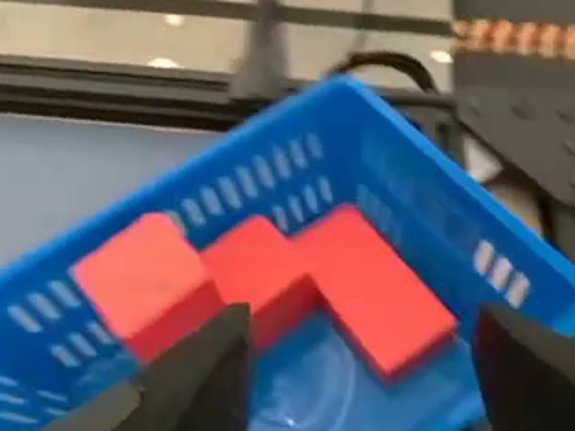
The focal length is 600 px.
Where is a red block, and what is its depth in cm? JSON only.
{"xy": [144, 282], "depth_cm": 16.1}
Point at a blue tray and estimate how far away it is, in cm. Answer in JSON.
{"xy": [328, 150], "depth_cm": 21.3}
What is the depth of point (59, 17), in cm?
157.7
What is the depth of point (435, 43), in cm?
155.9
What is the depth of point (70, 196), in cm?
25.5
